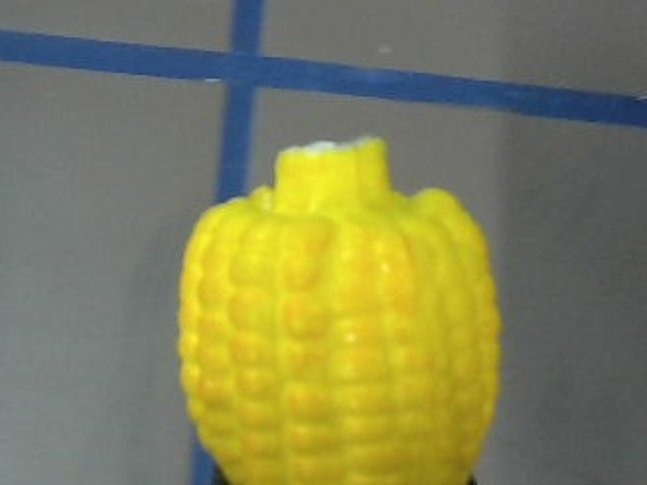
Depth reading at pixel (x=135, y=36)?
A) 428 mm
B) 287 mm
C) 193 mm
B
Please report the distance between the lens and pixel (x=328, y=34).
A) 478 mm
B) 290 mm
B
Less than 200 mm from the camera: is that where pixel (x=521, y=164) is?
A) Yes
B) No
B
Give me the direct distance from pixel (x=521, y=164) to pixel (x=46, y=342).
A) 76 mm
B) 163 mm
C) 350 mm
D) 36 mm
B
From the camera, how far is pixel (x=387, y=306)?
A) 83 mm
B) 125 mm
B
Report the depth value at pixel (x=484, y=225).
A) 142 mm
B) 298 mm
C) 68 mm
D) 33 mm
B
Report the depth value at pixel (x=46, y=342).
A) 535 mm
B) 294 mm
B
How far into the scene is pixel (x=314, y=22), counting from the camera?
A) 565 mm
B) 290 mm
B
